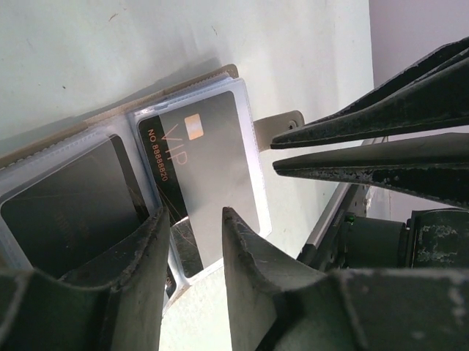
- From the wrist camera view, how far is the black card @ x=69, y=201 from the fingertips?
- 0.060 meters.
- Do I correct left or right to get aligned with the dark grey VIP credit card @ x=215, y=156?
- Right.
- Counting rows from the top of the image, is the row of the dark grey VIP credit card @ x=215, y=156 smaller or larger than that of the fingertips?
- Smaller.
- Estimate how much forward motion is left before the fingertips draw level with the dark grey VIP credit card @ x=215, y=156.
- 0.030 meters.
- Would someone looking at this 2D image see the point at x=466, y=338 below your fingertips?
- Yes.
